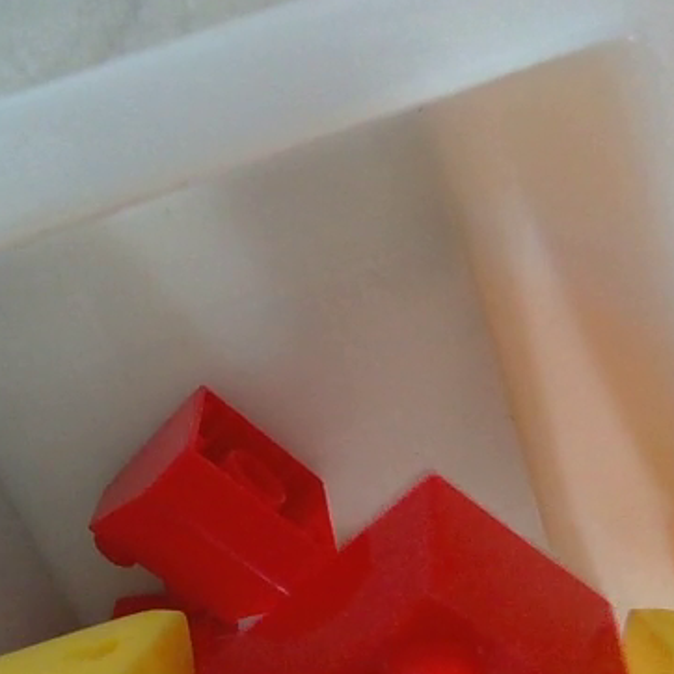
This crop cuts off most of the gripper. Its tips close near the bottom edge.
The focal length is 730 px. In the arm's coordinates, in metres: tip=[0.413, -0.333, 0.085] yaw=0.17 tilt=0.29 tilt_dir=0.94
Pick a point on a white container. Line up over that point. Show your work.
White container: at (282, 92)
Spot straight below the gripper: (407, 649)
Offset right in the picture ~ -0.013 m
Offset up in the picture ~ 0.065 m
Picture right, in the arm's axes = (cos(yaw), sin(yaw)) = (cos(0.17), sin(0.17)) = (0.986, 0.169)
Picture up, in the arm's axes = (-sin(yaw), cos(yaw)) = (-0.169, 0.986)
Move = offset right * picture right + offset up * picture up = -0.013 * (0.986, 0.169) + 0.065 * (-0.169, 0.986) = (-0.024, 0.062) m
New position = tip + move = (0.413, -0.333) + (-0.024, 0.062) = (0.389, -0.271) m
Length of the move = sqrt((-0.024)**2 + 0.062**2) = 0.066 m
Lined up to begin with (within 0.02 m)? 0.066 >= 0.02, so no
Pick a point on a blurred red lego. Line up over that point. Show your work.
Blurred red lego: at (449, 669)
Spot straight below the gripper: (407, 649)
Offset right in the picture ~ 0.001 m
Offset up in the picture ~ 0.009 m (as if seen from straight overhead; perspective puts the point's pixel below the landing spot)
Picture right, in the arm's axes = (cos(yaw), sin(yaw)) = (cos(0.17), sin(0.17)) = (0.986, 0.169)
Picture up, in the arm's axes = (-sin(yaw), cos(yaw)) = (-0.169, 0.986)
Move = offset right * picture right + offset up * picture up = 0.001 * (0.986, 0.169) + 0.009 * (-0.169, 0.986) = (-0.001, 0.009) m
New position = tip + move = (0.413, -0.333) + (-0.001, 0.009) = (0.412, -0.324) m
Length of the move = sqrt((-0.001)**2 + 0.009**2) = 0.009 m
Lined up to begin with (within 0.02 m)? 0.009 < 0.02, so yes
